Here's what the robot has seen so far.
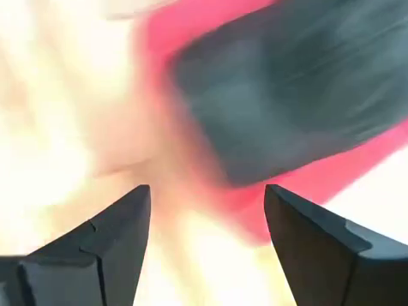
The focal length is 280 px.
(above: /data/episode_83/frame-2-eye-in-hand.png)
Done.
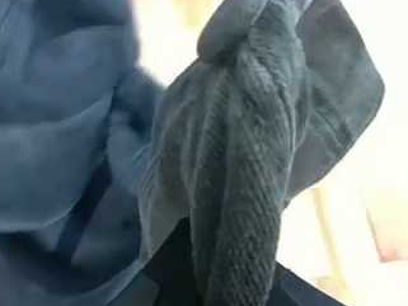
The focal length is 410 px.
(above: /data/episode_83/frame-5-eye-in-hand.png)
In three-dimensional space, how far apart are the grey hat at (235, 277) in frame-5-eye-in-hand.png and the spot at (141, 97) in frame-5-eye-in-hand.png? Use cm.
29.3cm
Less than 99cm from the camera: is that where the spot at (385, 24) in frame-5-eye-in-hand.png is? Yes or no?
Yes
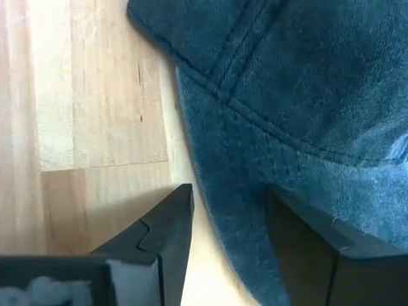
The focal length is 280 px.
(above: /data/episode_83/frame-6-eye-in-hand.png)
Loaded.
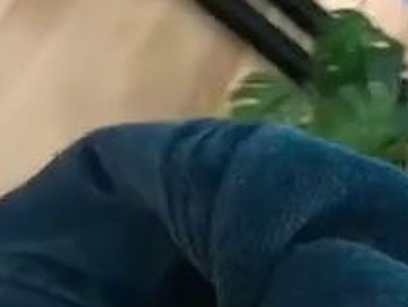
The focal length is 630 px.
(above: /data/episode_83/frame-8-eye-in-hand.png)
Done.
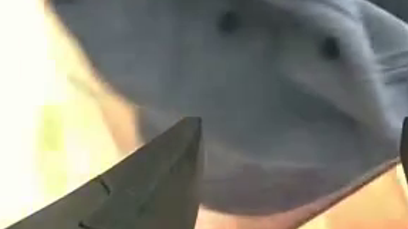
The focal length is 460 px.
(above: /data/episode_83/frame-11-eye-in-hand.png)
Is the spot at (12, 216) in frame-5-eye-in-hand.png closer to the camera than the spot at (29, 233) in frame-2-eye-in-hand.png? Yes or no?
No
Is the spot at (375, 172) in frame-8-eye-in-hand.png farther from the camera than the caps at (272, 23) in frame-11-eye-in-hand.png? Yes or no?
No
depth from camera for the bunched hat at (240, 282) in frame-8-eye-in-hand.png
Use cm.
8.9cm
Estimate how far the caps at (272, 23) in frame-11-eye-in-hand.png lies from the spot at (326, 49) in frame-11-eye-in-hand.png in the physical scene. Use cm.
2.1cm
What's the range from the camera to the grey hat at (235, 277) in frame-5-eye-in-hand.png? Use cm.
7.0cm
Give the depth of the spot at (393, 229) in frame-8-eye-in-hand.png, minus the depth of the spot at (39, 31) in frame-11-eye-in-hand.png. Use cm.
-25.3cm
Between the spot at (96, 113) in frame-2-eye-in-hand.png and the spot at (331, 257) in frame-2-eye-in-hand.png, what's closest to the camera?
The spot at (331, 257) in frame-2-eye-in-hand.png
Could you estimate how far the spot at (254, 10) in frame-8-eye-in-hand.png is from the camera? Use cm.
53.4cm
